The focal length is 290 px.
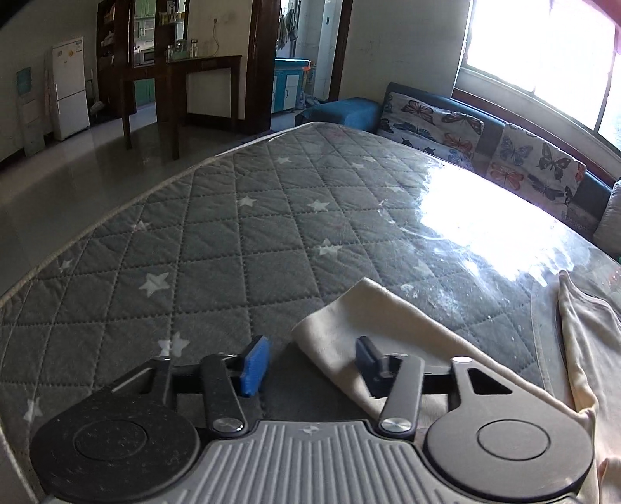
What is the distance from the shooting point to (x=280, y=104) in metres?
2.837

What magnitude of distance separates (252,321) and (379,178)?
278 mm

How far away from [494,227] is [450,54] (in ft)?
5.797

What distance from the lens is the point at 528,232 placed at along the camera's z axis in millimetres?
344

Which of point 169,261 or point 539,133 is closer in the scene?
point 169,261

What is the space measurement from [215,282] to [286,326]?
0.066m

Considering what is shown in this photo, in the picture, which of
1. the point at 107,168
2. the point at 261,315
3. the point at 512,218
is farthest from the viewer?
the point at 107,168

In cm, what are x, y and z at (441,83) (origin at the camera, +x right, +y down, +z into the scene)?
(83.6, -123.4, 144.3)

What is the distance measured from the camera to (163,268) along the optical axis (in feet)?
0.700

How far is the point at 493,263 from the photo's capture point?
27.1cm

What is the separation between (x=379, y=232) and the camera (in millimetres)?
280

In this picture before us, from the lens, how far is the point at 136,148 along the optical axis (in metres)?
2.070

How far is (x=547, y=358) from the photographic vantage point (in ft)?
0.604

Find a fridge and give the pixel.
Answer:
[70,89]

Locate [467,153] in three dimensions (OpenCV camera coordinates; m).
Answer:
(0.921, -0.710, 1.428)

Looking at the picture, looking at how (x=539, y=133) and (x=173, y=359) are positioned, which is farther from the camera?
(x=539, y=133)

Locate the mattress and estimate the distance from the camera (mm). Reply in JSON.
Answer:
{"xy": [194, 252], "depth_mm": 230}

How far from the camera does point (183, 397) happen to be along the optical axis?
0.142 m

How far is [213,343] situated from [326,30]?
410.1cm
